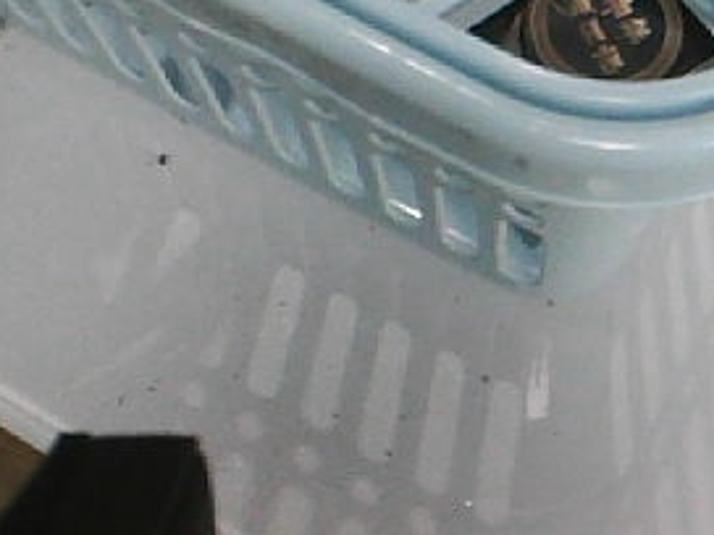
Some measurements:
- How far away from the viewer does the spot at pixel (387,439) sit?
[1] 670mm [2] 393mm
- [2] 393mm
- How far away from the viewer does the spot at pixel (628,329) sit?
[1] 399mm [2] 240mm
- [1] 399mm
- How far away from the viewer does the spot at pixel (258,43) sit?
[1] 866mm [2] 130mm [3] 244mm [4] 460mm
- [3] 244mm
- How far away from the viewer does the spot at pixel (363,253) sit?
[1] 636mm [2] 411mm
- [2] 411mm
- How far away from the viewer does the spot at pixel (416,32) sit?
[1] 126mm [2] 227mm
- [2] 227mm
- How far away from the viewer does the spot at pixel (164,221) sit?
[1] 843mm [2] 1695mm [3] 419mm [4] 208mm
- [3] 419mm
